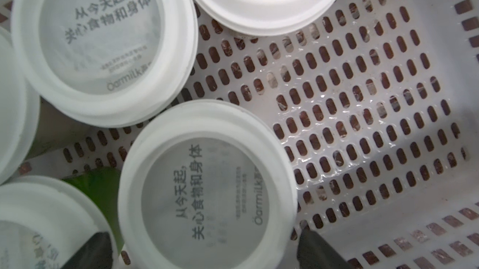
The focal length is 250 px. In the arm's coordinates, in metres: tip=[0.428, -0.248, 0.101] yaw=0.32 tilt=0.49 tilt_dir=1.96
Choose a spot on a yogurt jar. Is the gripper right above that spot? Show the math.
Yogurt jar: pixel (208, 192)
Where the gripper would land: (204, 241)
Gap right in the picture ≈ 0.002 m
Gap up in the picture ≈ 0.017 m
Picture right, in the arm's axes = (cos(yaw), sin(yaw)) = (cos(0.32), sin(0.32)) = (0.949, 0.315)
Picture up, in the arm's axes = (-sin(yaw), cos(yaw)) = (-0.315, 0.949)
Move = gap right × picture right + gap up × picture up = 0.002 × (0.949, 0.315) + 0.017 × (-0.315, 0.949) = (-0.003, 0.017) m
Target = tip + move = (0.428, -0.248) + (-0.003, 0.017) = (0.425, -0.231) m
Length of the move = √((-0.003)² + 0.017²) = 0.017 m
Lined up (within 0.02 m)? 0.017 < 0.02, so yes
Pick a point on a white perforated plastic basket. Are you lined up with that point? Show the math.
White perforated plastic basket: pixel (402, 97)
Where the gripper would land: (204, 241)
Gap right in the picture ≈ 0.129 m
Gap up in the picture ≈ 0.054 m
Picture right, in the arm's axes = (cos(yaw), sin(yaw)) = (cos(0.32), sin(0.32)) = (0.949, 0.315)
Picture up, in the arm's axes = (-sin(yaw), cos(yaw)) = (-0.315, 0.949)
Move = gap right × picture right + gap up × picture up = 0.129 × (0.949, 0.315) + 0.054 × (-0.315, 0.949) = (0.105, 0.092) m
Target = tip + move = (0.428, -0.248) + (0.105, 0.092) = (0.533, -0.156) m
Length of the move = √(0.105² + 0.092²) = 0.140 m
Lined up (within 0.02 m)? 0.140 ≥ 0.02, so no
